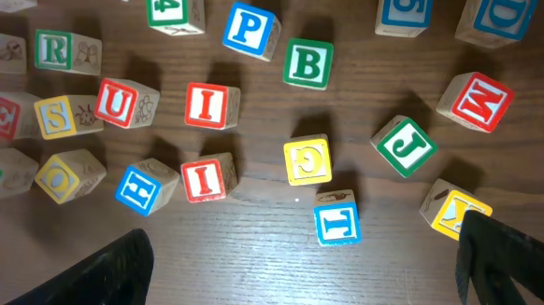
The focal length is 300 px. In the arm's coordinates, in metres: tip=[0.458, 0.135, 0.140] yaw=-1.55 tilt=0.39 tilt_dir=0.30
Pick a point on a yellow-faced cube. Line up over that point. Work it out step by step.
Yellow-faced cube: at (306, 149)
Spot straight below the gripper: (315, 176)
Gap right in the picture ≈ -0.007 m
Gap up in the picture ≈ 0.019 m
Picture right, in the arm's axes = (cos(yaw), sin(yaw)) = (cos(-1.55), sin(-1.55)) = (0.021, -1.000)
Picture up, in the arm's axes = (-sin(yaw), cos(yaw)) = (1.000, 0.021)
Move = gap right · picture right + gap up · picture up = -0.007 · (0.021, -1.000) + 0.019 · (1.000, 0.021) = (0.019, 0.007) m
Target = tip + move = (0.458, 0.135) + (0.019, 0.007) = (0.477, 0.142) m
Length of the move = √(0.019² + 0.007²) = 0.02025 m
Lined up before the move (within 0.02 m)? 0.02025 ≥ 0.02, so no
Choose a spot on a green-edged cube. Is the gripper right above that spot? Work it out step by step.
Green-edged cube: at (308, 63)
Spot straight below the gripper: (315, 176)
Gap right in the picture ≈ -0.004 m
Gap up in the picture ≈ 0.077 m
Picture right, in the arm's axes = (cos(yaw), sin(yaw)) = (cos(-1.55), sin(-1.55)) = (0.021, -1.000)
Picture up, in the arm's axes = (-sin(yaw), cos(yaw)) = (1.000, 0.021)
Move = gap right · picture right + gap up · picture up = -0.004 · (0.021, -1.000) + 0.077 · (1.000, 0.021) = (0.077, 0.006) m
Target = tip + move = (0.458, 0.135) + (0.077, 0.006) = (0.535, 0.141) m
Length of the move = √(0.077² + 0.006²) = 0.077 m
Lined up (within 0.02 m)? 0.077 ≥ 0.02, so no
